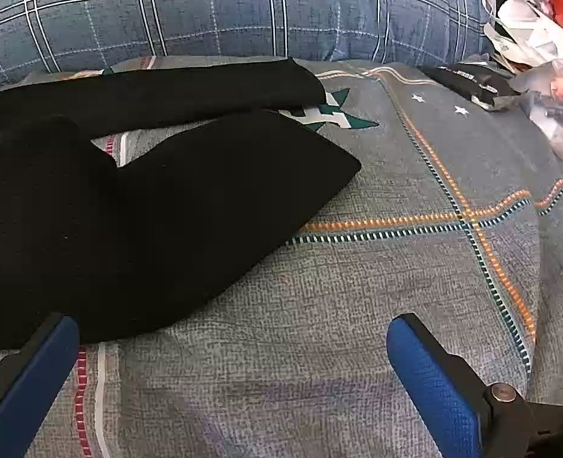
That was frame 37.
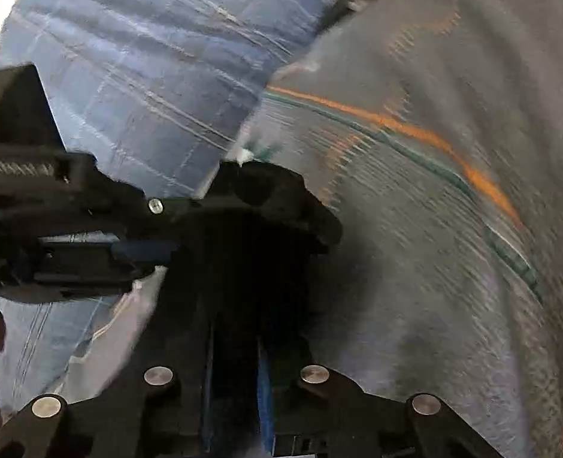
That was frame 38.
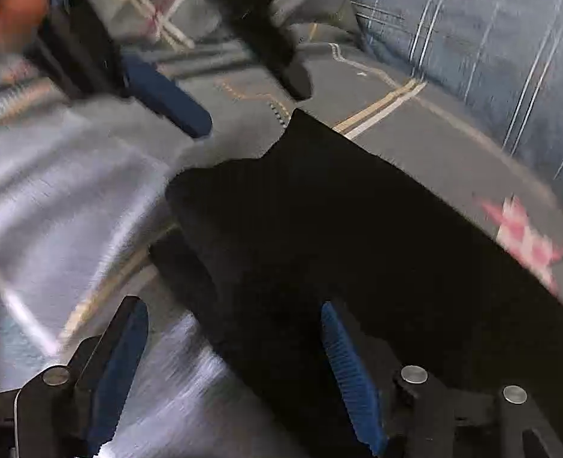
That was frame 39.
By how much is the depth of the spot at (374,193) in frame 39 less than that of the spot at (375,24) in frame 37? 23.6 centimetres
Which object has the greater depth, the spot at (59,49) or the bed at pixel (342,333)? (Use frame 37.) The spot at (59,49)
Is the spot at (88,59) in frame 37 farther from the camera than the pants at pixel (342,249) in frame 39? Yes
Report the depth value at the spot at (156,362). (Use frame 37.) 15.0 centimetres
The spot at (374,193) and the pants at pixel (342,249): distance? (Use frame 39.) 4.3 centimetres
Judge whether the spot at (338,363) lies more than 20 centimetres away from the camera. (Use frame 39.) No
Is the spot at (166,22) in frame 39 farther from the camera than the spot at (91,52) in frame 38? No
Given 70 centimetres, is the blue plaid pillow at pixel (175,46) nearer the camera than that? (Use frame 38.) Yes
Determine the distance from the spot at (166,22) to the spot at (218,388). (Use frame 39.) 30.2 centimetres
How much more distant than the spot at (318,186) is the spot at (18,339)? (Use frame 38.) 35.4 centimetres
